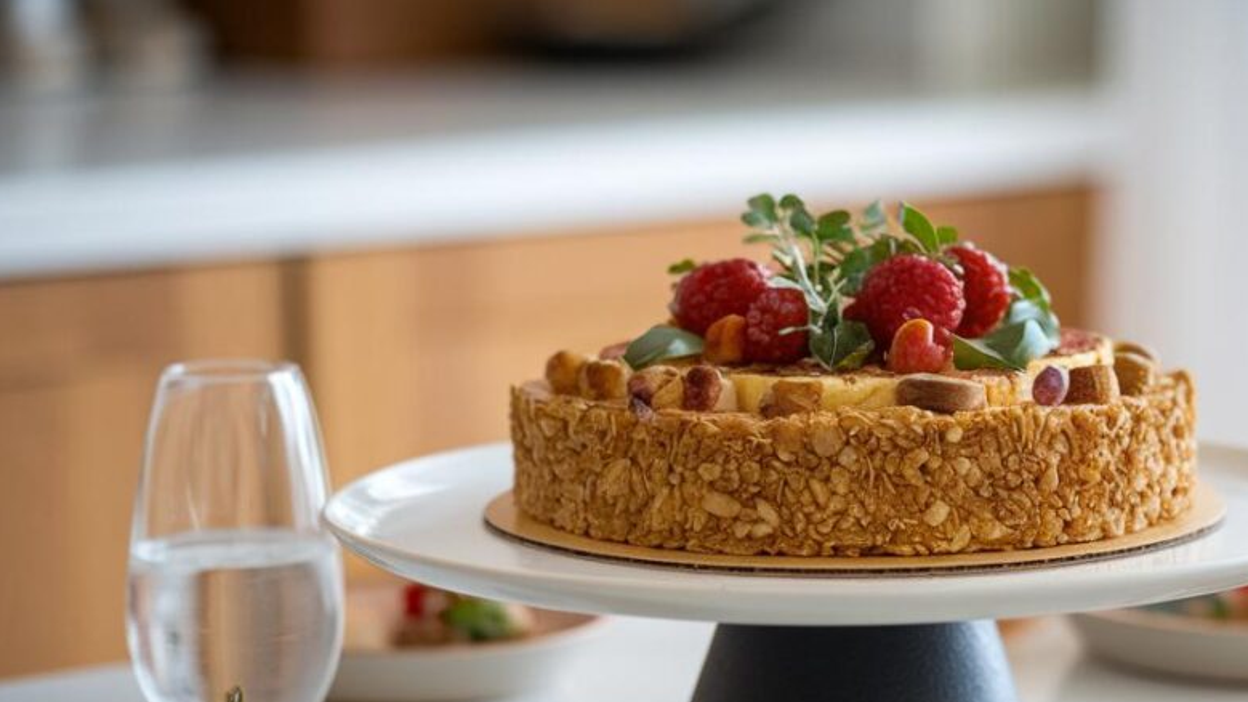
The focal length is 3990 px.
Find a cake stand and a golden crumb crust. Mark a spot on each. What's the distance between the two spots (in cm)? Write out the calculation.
Cake stand: pixel (849, 646), depth ≈ 109.3 cm
Golden crumb crust: pixel (853, 475), depth ≈ 104.8 cm
Difference across the image ≈ 4.6 cm
Depth difference = 109.3 - 104.8 = 4.5 cm
Straight-line distance = √(difference across the image² + depth difference²) = √(4.6² + 4.5²) = 6.4 cm
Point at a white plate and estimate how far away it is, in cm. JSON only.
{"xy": [510, 569], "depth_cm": 101.5}
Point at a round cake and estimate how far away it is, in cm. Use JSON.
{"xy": [853, 409], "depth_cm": 106.1}
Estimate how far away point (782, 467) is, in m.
1.049
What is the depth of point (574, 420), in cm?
108.1
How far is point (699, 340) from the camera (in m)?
1.121
